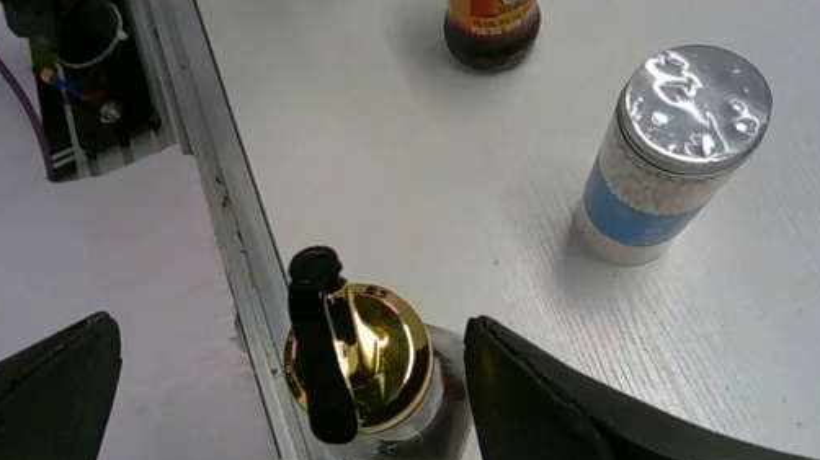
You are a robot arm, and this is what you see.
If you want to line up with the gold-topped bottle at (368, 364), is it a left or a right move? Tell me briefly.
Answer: Going by the photo, right.
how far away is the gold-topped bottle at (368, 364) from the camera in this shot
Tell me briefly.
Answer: Estimated at 142 mm.
